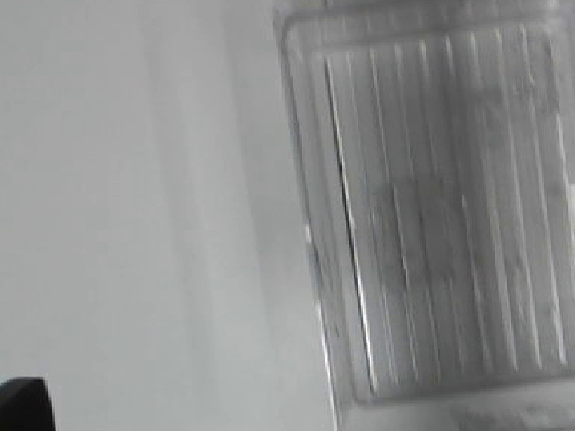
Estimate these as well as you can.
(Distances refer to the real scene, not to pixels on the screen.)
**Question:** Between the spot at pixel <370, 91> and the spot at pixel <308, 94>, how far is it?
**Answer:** About 29 millimetres

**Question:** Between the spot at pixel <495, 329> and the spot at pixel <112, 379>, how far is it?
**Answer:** About 179 millimetres

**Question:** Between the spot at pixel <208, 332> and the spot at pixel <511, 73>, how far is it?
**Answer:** About 182 millimetres

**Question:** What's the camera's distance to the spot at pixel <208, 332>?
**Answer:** About 342 millimetres

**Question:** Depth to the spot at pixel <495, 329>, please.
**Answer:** About 329 millimetres

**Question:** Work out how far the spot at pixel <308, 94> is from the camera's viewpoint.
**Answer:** About 336 millimetres

